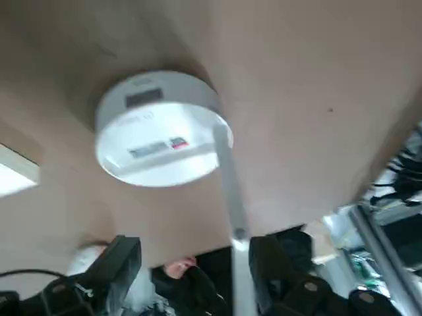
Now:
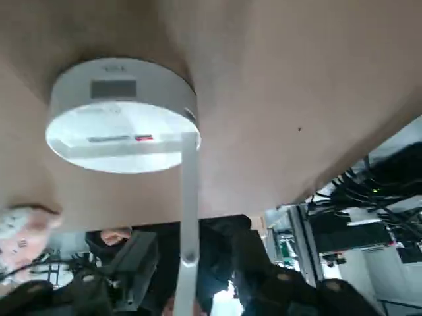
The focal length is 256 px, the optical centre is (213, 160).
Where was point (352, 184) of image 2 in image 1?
[414, 164]
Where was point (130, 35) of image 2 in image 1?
[148, 50]
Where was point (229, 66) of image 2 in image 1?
[241, 57]
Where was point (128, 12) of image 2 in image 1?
[143, 29]
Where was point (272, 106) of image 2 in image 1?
[294, 90]
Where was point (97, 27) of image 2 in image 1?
[122, 50]
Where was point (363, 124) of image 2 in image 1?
[399, 89]
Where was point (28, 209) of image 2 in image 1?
[96, 247]
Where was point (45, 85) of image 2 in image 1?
[90, 115]
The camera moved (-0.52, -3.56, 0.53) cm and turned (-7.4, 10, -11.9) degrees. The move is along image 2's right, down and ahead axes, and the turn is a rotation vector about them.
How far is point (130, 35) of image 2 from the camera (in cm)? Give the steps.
In image 1: (148, 50)
Lens distortion: small
Without the rotation = (148, 50) rotated by (7.4, -10, 11.9) degrees = (123, -17)
Disparity in y = -17 - 35 = -52 px
Pixels from centre = -17 - 160 = -177 px
Depth = (focal length · move down - pixels from centre · move ahead) / disparity = (256 · (-3.56) - (-177) · 0.53) / (-52) = (-911.36 - (-93.81)) / (-52) = -817.55 / (-52) = 15.7 cm
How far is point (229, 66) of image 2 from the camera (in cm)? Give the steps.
In image 1: (241, 57)
Lens distortion: small
Without the rotation = (241, 57) rotated by (7.4, -10, 11.9) degrees = (222, 22)
Disparity in y = 22 - 66 = -44 px
Pixels from centre = 22 - 160 = -138 px
Depth = (focal length · move down - pixels from centre · move ahead) / disparity = (256 · (-3.56) - (-138) · 0.53) / (-44) = (-911.36 - (-73.14)) / (-44) = -838.22 / (-44) = 19.1 cm
